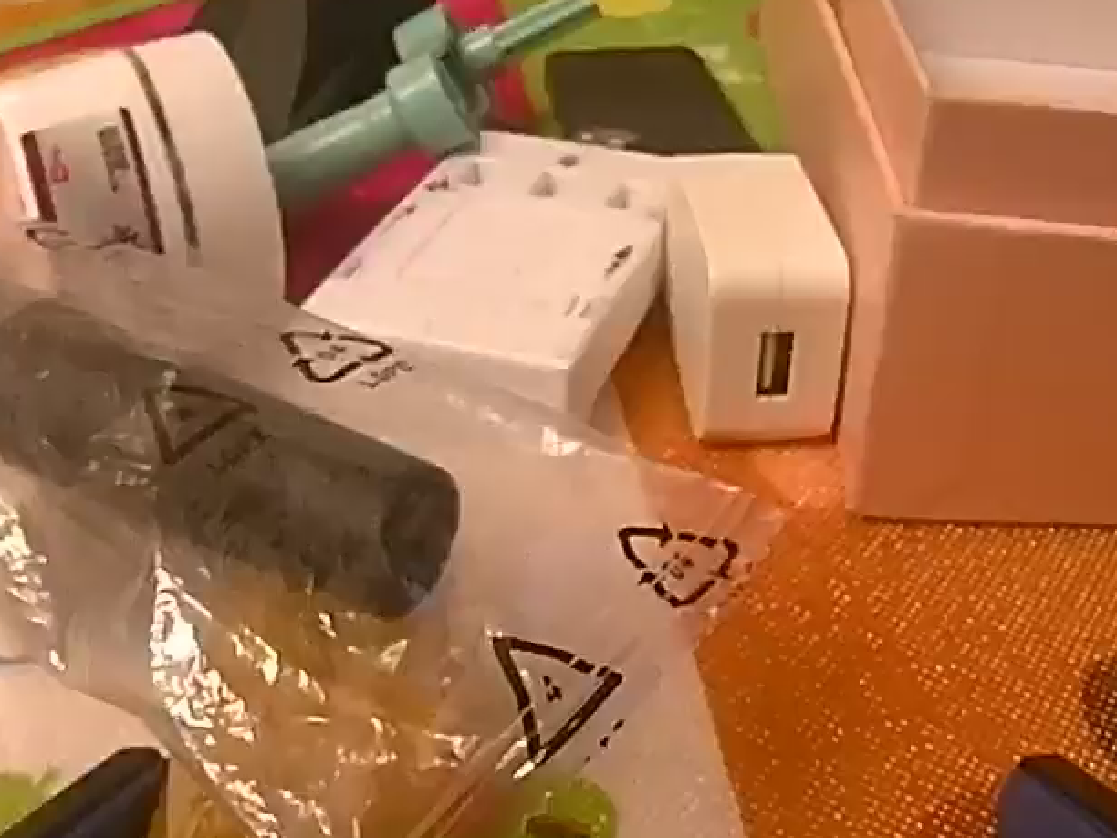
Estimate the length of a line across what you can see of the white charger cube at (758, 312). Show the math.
Actual span ≈ 4.8 cm
Edge pixels: (745, 156), (769, 442)
Apparent span = √((769 − 745)² + (442 − 156)²) = 287 px
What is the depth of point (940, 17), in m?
0.34
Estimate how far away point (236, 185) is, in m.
0.21
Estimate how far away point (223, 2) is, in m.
0.29
